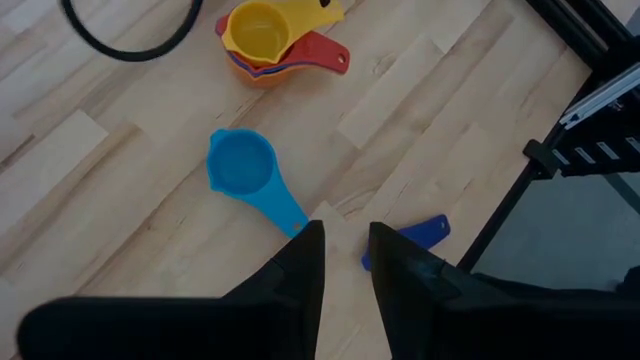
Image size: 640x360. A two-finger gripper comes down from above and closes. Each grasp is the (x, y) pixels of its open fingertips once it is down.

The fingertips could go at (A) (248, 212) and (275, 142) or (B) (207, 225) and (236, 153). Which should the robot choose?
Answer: A

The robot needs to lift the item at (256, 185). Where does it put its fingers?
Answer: [[237, 210], [280, 146]]

